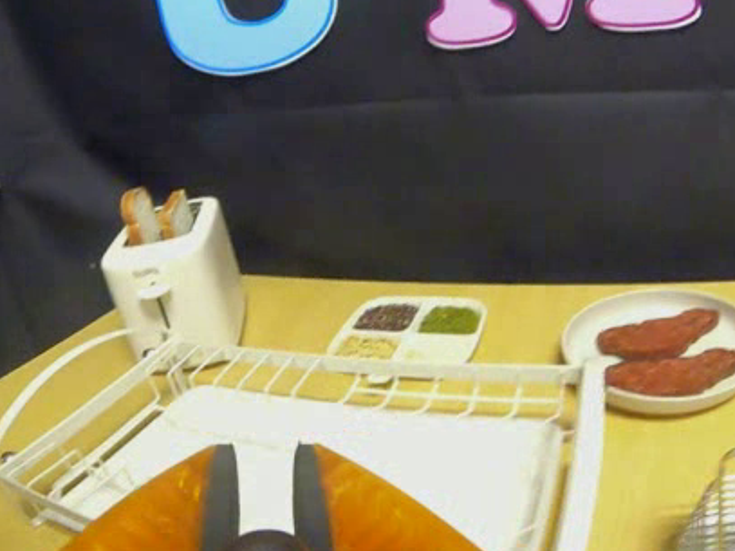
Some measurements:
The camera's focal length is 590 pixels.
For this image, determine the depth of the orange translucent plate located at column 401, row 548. 9.9cm
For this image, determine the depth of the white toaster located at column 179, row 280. 59.5cm
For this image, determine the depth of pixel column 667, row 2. 58.2cm
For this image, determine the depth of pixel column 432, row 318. 66.9cm
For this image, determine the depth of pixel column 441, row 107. 72.6cm
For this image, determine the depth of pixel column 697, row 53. 60.0cm
